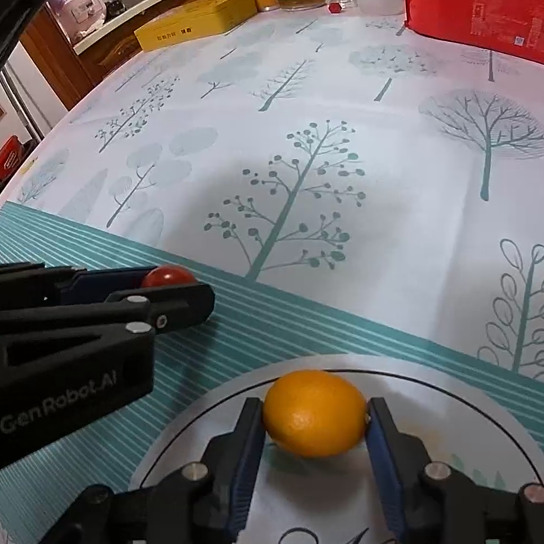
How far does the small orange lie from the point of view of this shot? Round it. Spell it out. Four inches
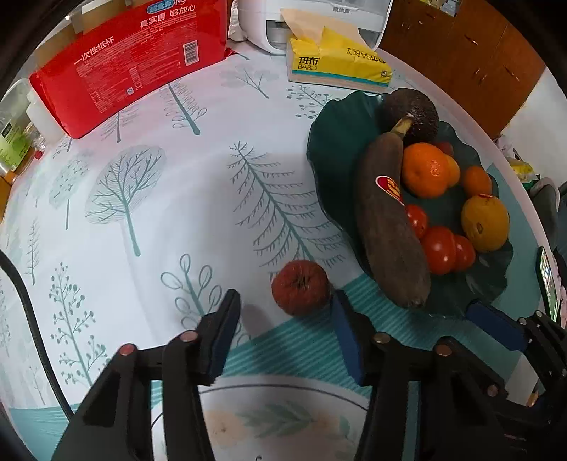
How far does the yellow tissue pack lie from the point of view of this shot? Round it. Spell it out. Seven inches
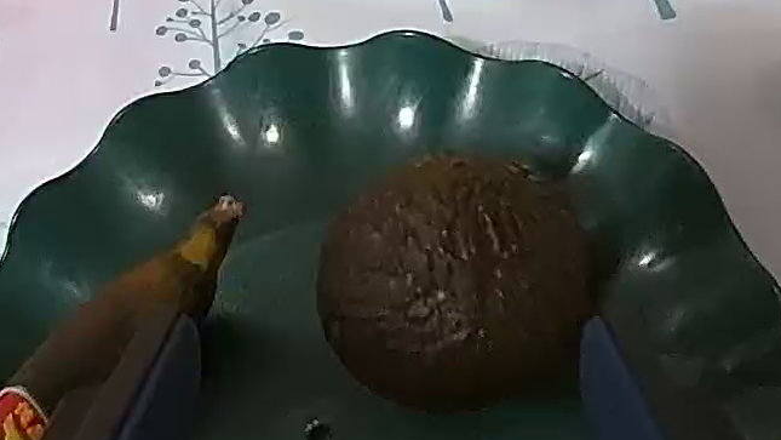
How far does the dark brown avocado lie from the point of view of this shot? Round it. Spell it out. Six inches
